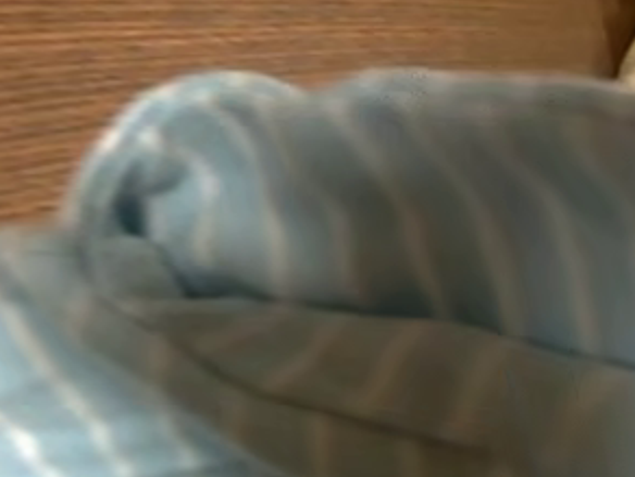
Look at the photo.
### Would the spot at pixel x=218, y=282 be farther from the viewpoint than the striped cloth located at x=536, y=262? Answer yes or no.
yes

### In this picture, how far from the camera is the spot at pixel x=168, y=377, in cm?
12.1cm

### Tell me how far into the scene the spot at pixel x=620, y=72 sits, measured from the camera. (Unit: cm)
25.9cm

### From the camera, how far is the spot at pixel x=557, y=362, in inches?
3.5in

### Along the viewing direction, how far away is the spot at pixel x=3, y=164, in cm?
12.8cm

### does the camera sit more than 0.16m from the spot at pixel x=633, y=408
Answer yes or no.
no

